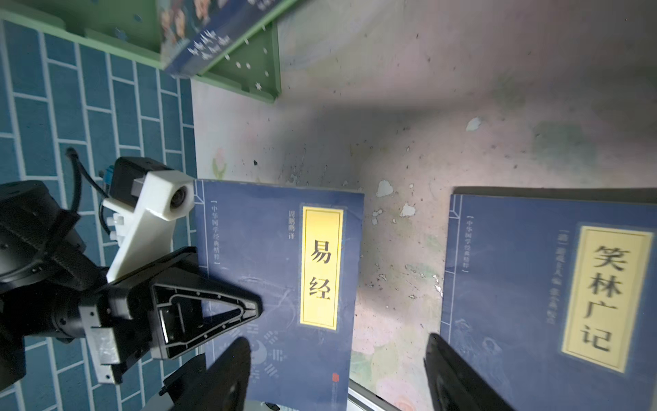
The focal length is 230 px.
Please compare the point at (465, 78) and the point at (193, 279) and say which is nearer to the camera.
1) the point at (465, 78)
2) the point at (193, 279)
2
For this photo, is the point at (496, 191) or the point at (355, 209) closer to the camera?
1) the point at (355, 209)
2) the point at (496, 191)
1
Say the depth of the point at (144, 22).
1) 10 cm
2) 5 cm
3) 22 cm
3
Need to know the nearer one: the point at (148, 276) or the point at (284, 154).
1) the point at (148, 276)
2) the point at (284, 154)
1
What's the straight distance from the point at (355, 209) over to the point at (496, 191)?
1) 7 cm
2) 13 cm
2
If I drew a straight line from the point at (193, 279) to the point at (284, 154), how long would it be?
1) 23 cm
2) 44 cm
1
